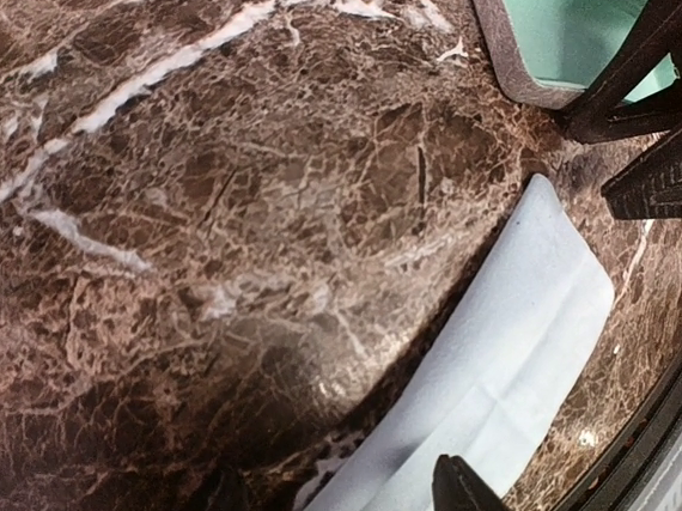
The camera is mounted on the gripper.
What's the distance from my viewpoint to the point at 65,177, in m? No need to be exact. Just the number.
0.08
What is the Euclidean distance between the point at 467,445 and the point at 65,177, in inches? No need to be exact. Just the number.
5
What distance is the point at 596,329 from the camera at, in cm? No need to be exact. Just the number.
14
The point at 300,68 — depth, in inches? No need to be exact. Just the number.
4
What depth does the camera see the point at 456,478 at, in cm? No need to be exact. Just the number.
8
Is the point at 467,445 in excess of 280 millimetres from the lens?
No.
